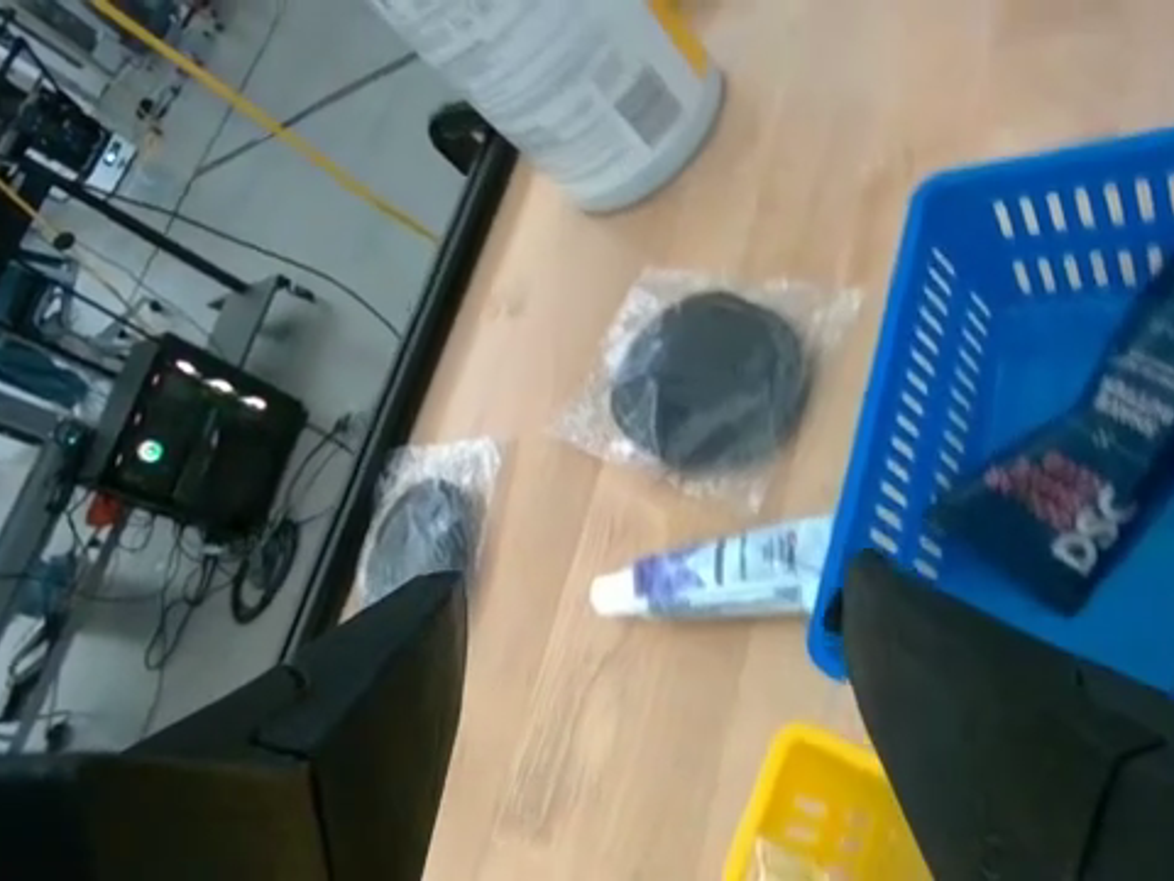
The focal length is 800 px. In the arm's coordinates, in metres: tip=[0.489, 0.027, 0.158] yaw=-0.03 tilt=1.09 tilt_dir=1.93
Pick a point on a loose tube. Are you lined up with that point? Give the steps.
Loose tube: at (730, 571)
Going straight down, the gripper lands at: (966, 787)
Error right in the image ≈ -0.054 m
Error up in the image ≈ 0.074 m
Image right, in the arm's axes = (cos(yaw), sin(yaw)) = (cos(-0.03), sin(-0.03)) = (1.000, -0.030)
Image up, in the arm's axes = (-sin(yaw), cos(yaw)) = (0.030, 1.000)
Move = error right * image right + error up * image up = -0.054 * (1.000, -0.030) + 0.074 * (0.030, 1.000) = (-0.052, 0.076) m
New position = tip + move = (0.489, 0.027) + (-0.052, 0.076) = (0.437, 0.103) m
Distance to move = sqrt((-0.052)^2 + 0.076^2) = 0.092 m
Lined up (within 0.02 m)? 0.092 >= 0.02, so no
